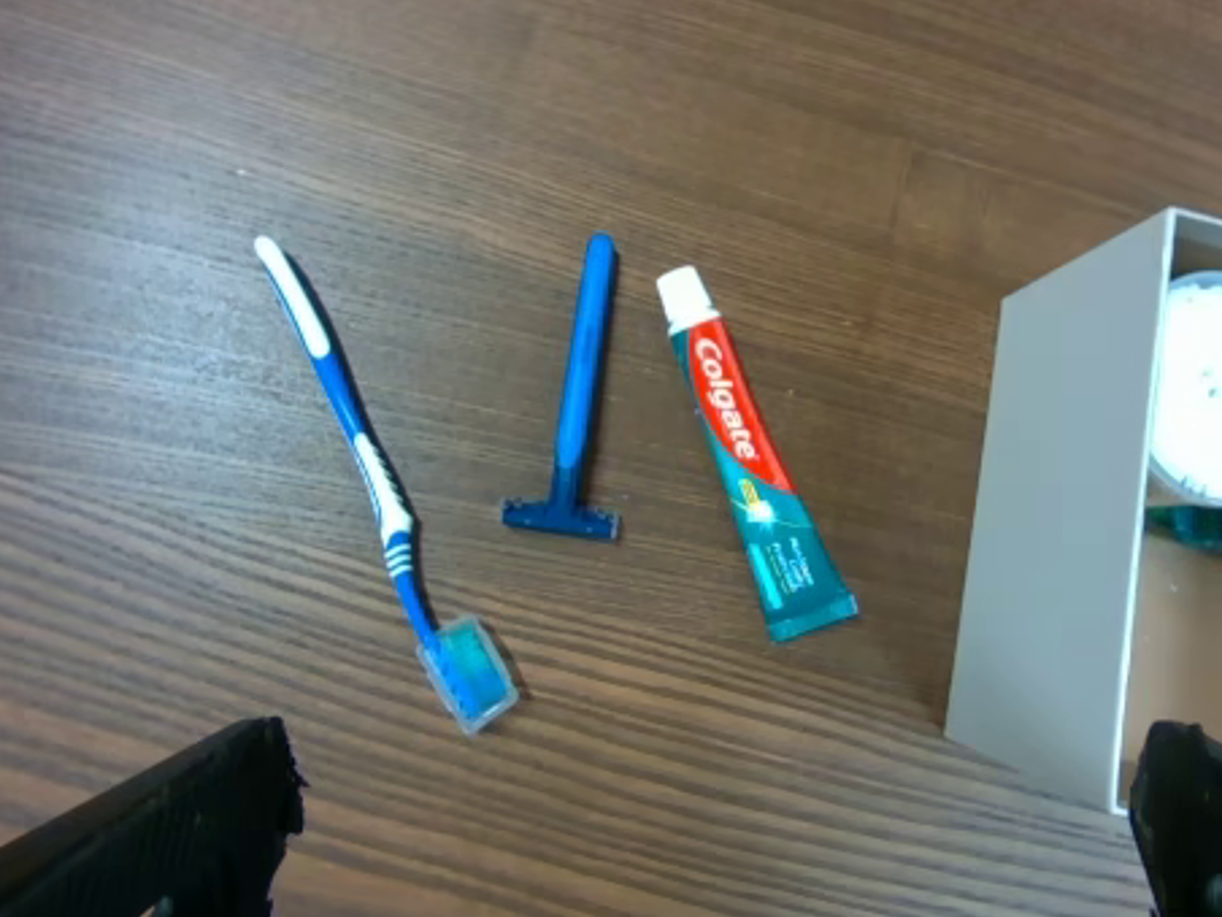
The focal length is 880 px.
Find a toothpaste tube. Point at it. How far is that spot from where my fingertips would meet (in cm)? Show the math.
Where the fingertips would meet: pixel (707, 765), depth ≈ 9.5 cm
Toothpaste tube: pixel (804, 596), depth ≈ 32.9 cm
Forward = object depth − fingertip depth = 32.9 − 9.5 = 23.4 cm
Right of the fingertips ≈ 3.4 cm
Down from the fingertips ≈ 1.9 cm
Distance = √(forward² + right² + down²) = √(23.4² + 3.4² + 1.9²) = 23.7 cm
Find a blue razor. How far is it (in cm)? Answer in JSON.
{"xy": [558, 515], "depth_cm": 31.7}
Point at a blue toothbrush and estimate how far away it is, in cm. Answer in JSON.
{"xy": [455, 650], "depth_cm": 30.4}
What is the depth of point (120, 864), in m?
0.07
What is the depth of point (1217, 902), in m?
0.08
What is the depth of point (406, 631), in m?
0.31
